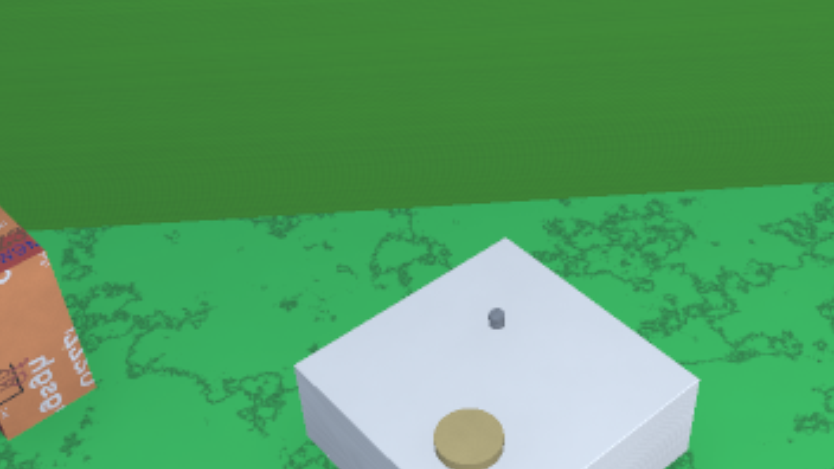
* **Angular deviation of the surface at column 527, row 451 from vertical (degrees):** 90
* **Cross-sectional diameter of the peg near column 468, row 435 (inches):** 1.4
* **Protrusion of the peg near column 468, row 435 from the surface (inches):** 0.3
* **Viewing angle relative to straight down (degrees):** 49
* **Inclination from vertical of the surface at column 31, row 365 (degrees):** 0
